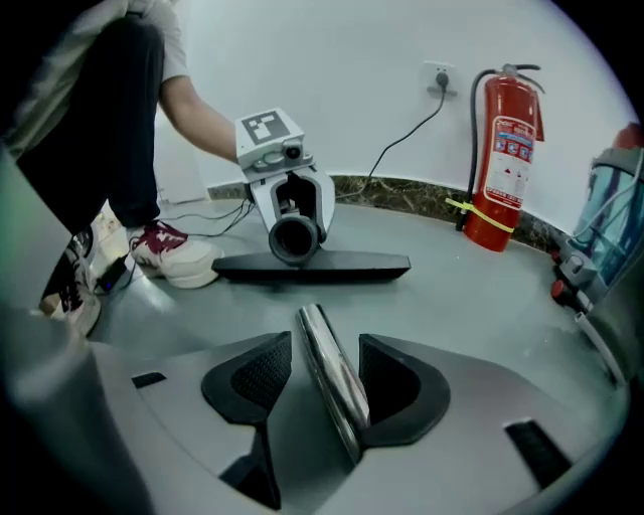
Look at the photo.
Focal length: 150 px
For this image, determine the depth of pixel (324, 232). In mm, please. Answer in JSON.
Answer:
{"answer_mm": 171}
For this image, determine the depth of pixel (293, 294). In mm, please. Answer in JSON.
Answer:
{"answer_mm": 208}
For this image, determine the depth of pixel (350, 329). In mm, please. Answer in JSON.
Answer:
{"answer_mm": 162}
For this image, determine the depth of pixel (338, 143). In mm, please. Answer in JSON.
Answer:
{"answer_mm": 421}
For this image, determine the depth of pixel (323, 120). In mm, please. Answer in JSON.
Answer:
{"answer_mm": 394}
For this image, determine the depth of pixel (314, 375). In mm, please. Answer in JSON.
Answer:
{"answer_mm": 123}
